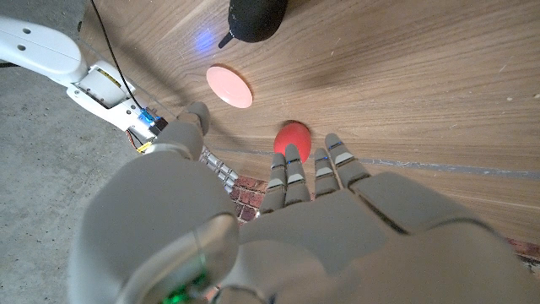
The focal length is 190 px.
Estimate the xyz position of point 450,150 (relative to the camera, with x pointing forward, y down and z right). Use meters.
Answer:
(0.276, -0.008, 0.272)

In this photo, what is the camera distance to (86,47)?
511mm

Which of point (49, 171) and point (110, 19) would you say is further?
point (49, 171)

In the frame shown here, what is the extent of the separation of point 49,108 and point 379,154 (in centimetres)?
96.3

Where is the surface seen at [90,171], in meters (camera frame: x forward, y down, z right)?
(0.685, 0.047, -0.640)

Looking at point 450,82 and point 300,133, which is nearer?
point 450,82

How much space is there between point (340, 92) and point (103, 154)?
846mm

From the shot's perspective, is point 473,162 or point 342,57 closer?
point 342,57

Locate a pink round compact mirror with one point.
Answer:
(229, 87)

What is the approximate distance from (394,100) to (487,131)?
11.0cm

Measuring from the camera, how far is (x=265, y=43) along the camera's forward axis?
0.260 m

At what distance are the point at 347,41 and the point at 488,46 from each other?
0.119 metres

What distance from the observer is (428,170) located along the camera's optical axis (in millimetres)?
334

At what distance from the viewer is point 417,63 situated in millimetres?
200

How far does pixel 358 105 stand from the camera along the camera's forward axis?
0.280m

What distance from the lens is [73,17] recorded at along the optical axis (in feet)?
2.031

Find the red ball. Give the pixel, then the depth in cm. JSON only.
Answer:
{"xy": [293, 137], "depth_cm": 35.6}

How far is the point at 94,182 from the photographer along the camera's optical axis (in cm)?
69.4

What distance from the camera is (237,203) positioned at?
37.99 inches
